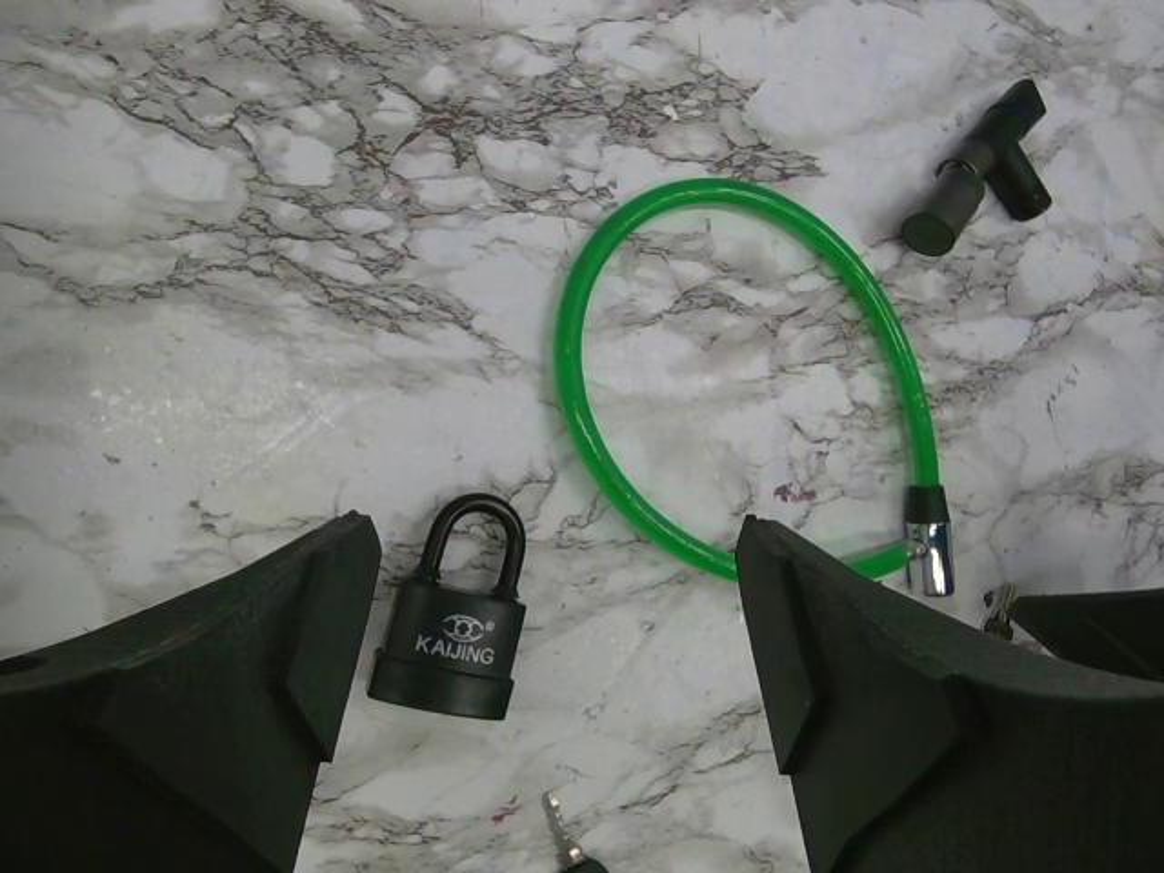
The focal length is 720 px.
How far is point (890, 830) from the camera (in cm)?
7.9
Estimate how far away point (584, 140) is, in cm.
33.3
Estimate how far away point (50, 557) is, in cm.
26.2
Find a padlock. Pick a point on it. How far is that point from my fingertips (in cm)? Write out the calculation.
Where the fingertips would meet: at (555, 535), depth ≈ 14.9 cm
Padlock: at (446, 655), depth ≈ 28.1 cm
Ahead = object depth − fingertip depth = 28.1 − 14.9 = 13.2 cm
Right of the fingertips ≈ -4.9 cm
Down from the fingertips ≈ 6.4 cm
Distance = √(ahead² + right² + down²) = √(13.2² + (-4.9)² + 6.4²) = 15.5 cm
